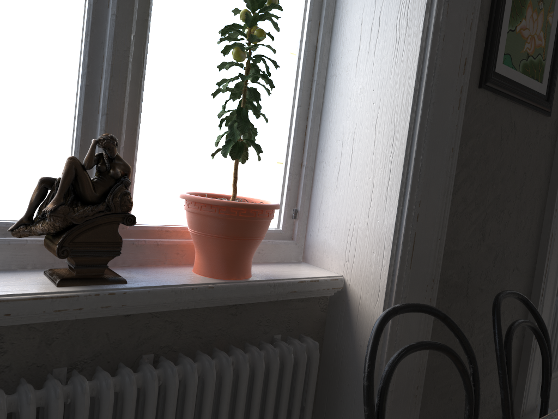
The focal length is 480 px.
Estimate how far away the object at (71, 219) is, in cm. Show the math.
Opposite edges: (103, 133), (102, 284)
Real span ≈ 32.6 cm
Span in the image = √((103 − 102)² + (284 − 133)²) = 151 px
Distance from the camera = focal length × real span ÷ span in the image = 480 × 32.6 ÷ 151 = 103.6 cm
